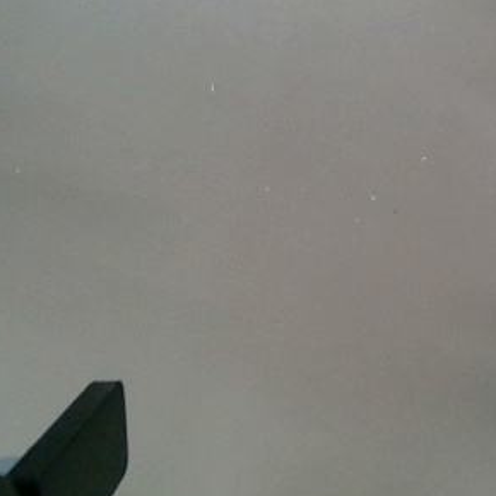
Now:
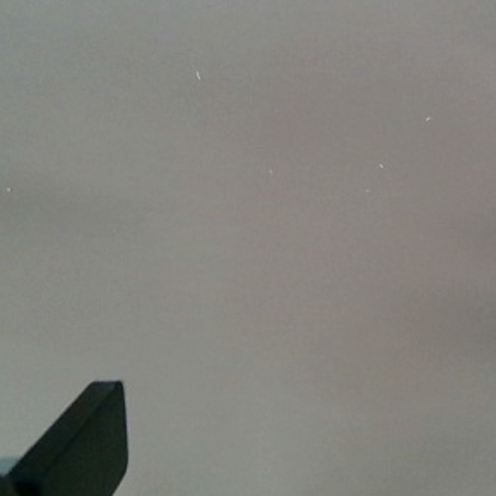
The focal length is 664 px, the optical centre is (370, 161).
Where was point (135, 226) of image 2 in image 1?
[131, 223]
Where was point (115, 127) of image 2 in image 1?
[127, 126]
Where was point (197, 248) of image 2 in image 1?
[186, 253]
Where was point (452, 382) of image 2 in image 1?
[414, 422]
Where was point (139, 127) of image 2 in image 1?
[149, 129]
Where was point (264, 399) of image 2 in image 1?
[227, 412]
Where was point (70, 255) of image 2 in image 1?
[65, 242]
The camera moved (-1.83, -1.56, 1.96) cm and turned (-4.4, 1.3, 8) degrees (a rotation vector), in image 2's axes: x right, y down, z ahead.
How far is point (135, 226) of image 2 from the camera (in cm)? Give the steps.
Match in image 1: (131, 223)
Lens distortion: small
Without the rotation = (131, 223) rotated by (4.4, -1.3, -8) degrees = (123, 206)
Parallax in y = 206 − 226 = -20 px
Pixels from centre = 206 − 161 = 45 px
Depth = (focal length × move down − pixels from centre × move ahead) ÷ parallax = (664 × (-1.56) − 45 × 1.96) ÷ (-20) = (-1035.84 − 88.2) ÷ (-20) = -1124.04 ÷ (-20) = 56.2 cm
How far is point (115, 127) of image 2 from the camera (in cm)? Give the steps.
Match in image 1: (127, 126)
Lens distortion: small
Without the rotation = (127, 126) rotated by (4.4, -1.3, -8) degrees = (102, 110)
Parallax in y = 110 − 127 = -17 px
Pixels from centre = 110 − 161 = -51 px
Depth = (focal length × move down − pixels from centre × move ahead) ÷ parallax = (664 × (-1.56) − (-51) × 1.96) ÷ (-17) = (-1035.84 − (-99.96)) ÷ (-17) = -935.88 ÷ (-17) = 55.1 cm
